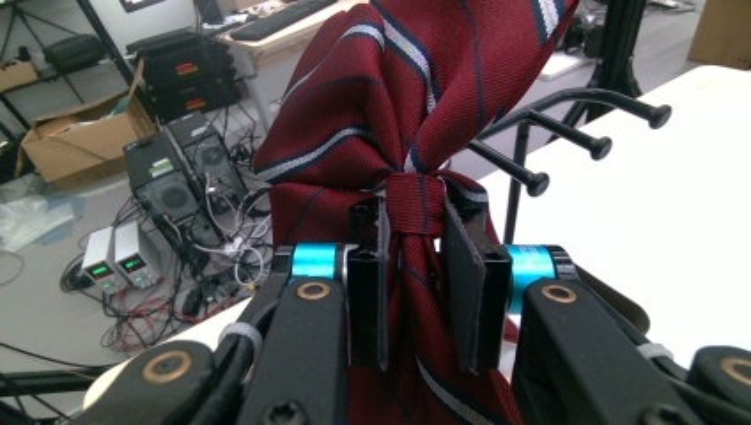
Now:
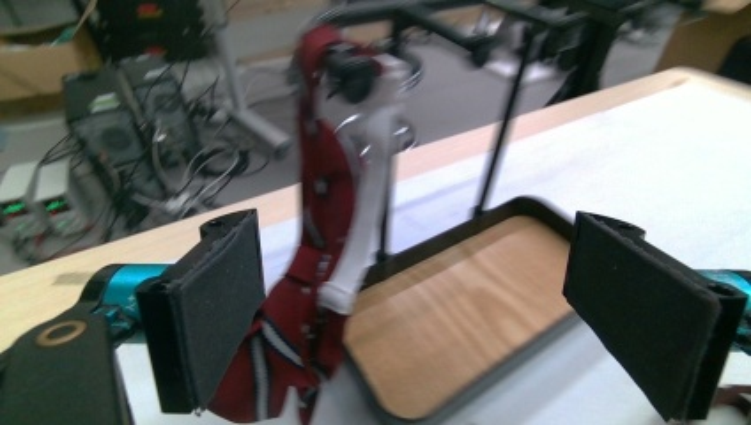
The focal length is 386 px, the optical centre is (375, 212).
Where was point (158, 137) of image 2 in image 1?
[209, 188]
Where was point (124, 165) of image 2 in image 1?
[184, 220]
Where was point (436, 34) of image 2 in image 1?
moved
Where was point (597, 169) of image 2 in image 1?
[620, 202]
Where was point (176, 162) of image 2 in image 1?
[227, 206]
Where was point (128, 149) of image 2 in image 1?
[185, 205]
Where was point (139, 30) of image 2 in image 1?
[179, 88]
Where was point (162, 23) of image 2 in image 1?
[198, 78]
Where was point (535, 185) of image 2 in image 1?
[559, 228]
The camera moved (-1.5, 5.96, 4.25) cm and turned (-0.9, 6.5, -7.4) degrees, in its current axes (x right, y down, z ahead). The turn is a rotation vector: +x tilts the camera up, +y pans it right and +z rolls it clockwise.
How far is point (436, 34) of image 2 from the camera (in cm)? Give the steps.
Same point in image 1: it moved, so can't triangulate
Depth ~ 14.1 cm
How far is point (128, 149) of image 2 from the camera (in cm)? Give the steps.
Same point in image 1: (185, 205)
Lens distortion: small
Without the rotation = (185, 205) rotated by (0.9, -6.5, 7.4) degrees = (130, 169)
Disparity in y = 169 - 149 = 20 px
Pixels from centre = 169 - 212 = -43 px
Depth = (focal length * move down - pixels from centre * move ahead) / disparity = (386 * 5.96 - (-43) * 4.25) / 20 = (2300.56 - (-182.75)) / 20 = 2483.31 / 20 = 124.2 cm
